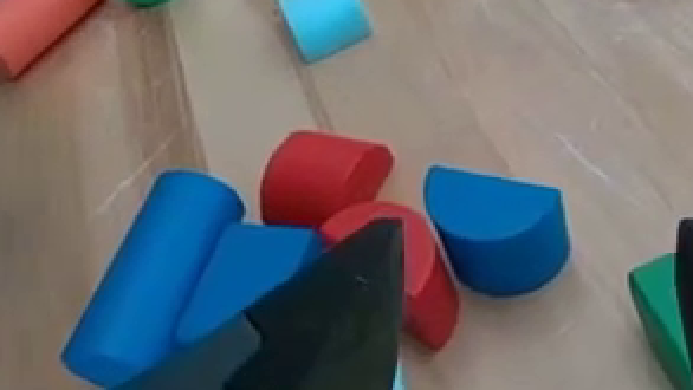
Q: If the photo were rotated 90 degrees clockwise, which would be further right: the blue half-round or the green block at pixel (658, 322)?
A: the blue half-round
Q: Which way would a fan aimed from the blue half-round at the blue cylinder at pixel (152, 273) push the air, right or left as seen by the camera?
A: left
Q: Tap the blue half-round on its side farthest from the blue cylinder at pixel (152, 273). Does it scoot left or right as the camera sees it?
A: left
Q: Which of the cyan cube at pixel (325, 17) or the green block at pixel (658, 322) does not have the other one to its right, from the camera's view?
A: the green block
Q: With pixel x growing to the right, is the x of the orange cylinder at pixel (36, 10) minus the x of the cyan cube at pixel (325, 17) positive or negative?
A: negative
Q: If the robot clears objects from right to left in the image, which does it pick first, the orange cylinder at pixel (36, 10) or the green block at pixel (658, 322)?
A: the green block
